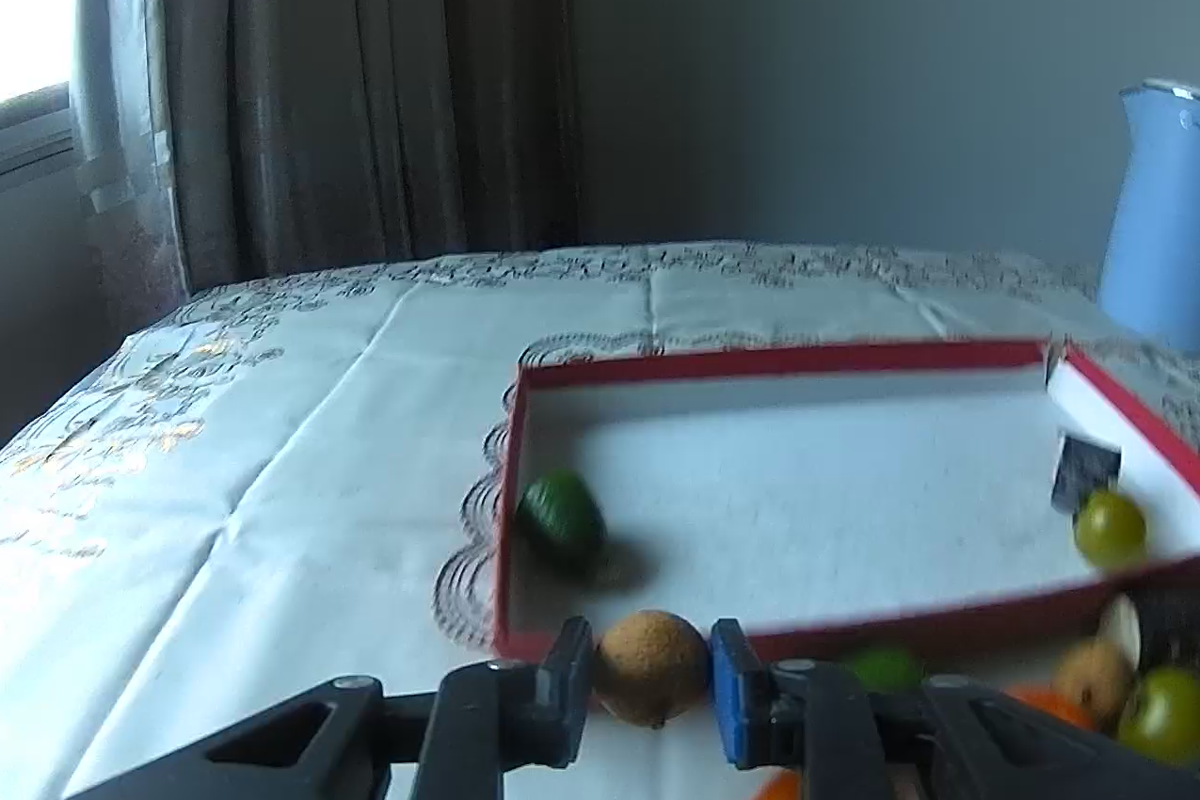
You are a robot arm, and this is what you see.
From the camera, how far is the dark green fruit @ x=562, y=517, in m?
Approximately 0.248 metres.
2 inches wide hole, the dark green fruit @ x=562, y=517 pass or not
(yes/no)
yes
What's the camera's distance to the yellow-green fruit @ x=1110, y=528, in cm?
The yellow-green fruit @ x=1110, y=528 sits about 23.4 centimetres away.
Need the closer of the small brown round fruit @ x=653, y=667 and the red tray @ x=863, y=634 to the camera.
The small brown round fruit is nearer the lens.
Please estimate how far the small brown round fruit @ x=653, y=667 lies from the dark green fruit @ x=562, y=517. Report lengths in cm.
It's about 12.5 centimetres.
